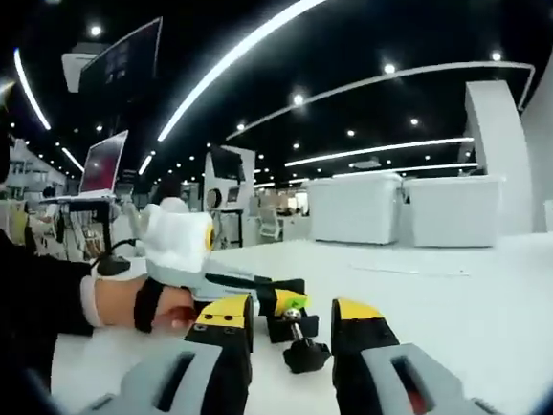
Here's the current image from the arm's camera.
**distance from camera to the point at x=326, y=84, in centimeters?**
274.2

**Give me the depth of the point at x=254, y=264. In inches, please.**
20.2

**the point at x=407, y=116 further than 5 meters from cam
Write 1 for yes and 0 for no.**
0

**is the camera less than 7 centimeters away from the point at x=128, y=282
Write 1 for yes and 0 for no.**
0

